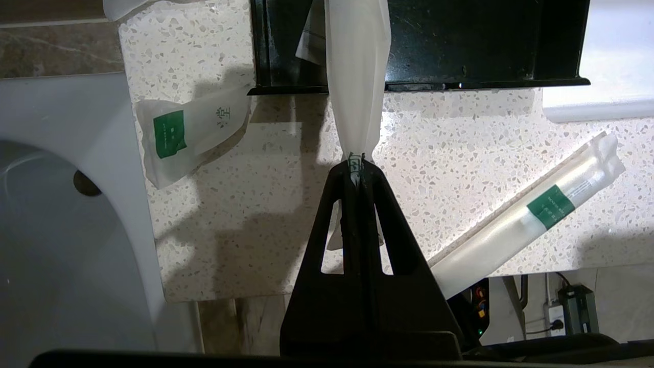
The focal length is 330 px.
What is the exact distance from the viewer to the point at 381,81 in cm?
15.3

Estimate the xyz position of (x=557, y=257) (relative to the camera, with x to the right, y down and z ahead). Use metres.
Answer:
(0.200, 0.060, 0.286)

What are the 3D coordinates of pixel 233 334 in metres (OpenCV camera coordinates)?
(-0.161, 0.251, 0.570)

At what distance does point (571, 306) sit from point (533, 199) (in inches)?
49.08

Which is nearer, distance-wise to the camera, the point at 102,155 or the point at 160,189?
the point at 160,189

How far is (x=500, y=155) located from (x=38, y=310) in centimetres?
118.3

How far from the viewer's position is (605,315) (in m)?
1.240

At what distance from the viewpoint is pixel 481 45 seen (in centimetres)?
23.5

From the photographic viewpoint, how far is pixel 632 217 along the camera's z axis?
282 mm

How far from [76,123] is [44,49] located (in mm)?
120

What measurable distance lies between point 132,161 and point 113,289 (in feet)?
2.028

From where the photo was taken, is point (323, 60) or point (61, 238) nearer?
point (323, 60)

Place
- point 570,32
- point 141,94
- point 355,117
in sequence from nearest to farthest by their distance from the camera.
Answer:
point 355,117 < point 570,32 < point 141,94

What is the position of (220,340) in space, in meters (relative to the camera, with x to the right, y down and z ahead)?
(-0.183, 0.262, 0.570)

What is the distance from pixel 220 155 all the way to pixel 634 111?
32.8 cm

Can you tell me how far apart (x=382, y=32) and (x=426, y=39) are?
9.1 cm

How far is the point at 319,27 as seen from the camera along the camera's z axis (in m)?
0.227

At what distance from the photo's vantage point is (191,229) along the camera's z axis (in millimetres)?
269

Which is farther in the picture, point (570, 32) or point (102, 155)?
point (102, 155)

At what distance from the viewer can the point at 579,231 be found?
282mm

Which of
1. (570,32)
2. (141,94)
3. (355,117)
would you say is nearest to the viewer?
(355,117)

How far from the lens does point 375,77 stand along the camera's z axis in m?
0.153

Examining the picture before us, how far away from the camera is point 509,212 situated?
265 millimetres
